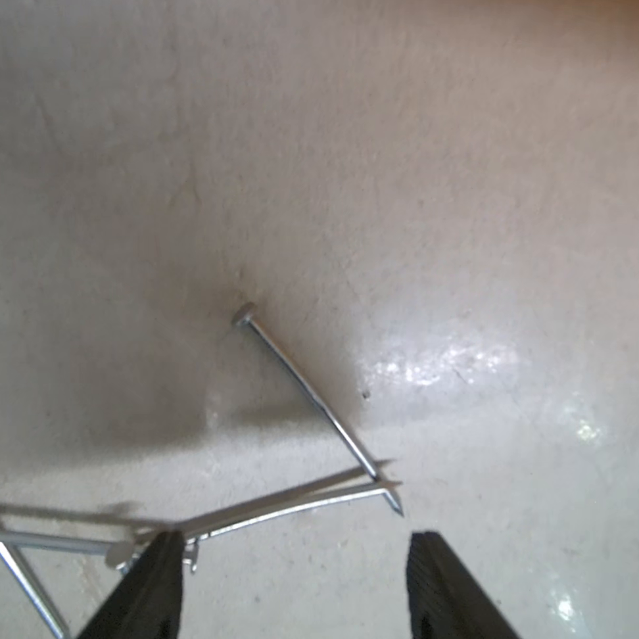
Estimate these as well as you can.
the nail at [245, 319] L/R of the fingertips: Left.
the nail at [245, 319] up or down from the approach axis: Up.
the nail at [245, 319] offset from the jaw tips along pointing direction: 3 centimetres.
